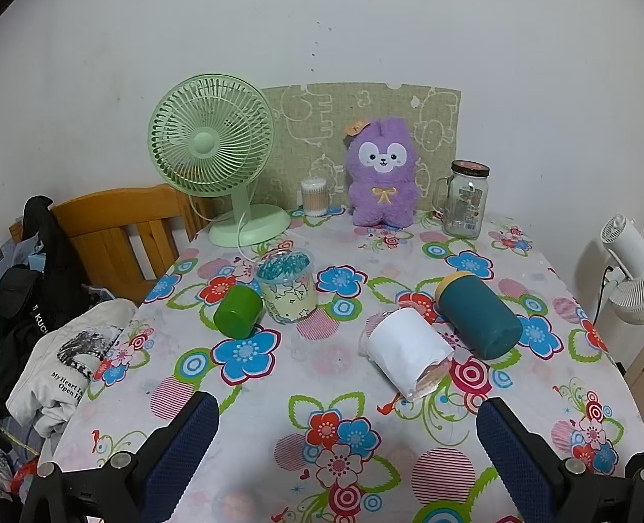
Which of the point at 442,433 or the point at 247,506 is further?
the point at 442,433

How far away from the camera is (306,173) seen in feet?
2.21

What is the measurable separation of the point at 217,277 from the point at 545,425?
1.647 ft

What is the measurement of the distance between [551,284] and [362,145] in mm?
427

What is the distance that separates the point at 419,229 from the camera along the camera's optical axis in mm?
592

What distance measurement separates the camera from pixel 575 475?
45 mm

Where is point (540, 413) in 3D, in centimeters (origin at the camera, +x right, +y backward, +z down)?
(22.4, -23.3, 14.9)

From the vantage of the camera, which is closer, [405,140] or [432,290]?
[432,290]

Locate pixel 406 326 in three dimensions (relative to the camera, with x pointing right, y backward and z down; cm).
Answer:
(7.8, -27.6, 6.0)

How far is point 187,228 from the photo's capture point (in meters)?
0.72

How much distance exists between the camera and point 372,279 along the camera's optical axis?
0.46 m

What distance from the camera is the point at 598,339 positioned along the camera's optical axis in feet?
0.98

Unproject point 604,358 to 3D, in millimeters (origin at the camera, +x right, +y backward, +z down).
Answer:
(376, -271, 113)

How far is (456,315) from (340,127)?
460 mm

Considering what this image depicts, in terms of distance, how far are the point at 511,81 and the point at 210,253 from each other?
72.3cm

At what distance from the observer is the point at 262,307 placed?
388 millimetres

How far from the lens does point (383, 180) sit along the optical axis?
1.842ft

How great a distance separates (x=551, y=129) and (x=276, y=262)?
67.4 centimetres

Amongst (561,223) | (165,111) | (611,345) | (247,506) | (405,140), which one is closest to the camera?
(247,506)

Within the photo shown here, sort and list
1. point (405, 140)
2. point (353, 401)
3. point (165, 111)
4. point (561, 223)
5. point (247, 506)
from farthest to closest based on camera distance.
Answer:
1. point (561, 223)
2. point (405, 140)
3. point (165, 111)
4. point (353, 401)
5. point (247, 506)

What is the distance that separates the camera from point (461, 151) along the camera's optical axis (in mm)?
604

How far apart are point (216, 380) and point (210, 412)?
0.791 feet

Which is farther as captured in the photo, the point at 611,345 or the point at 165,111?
the point at 611,345
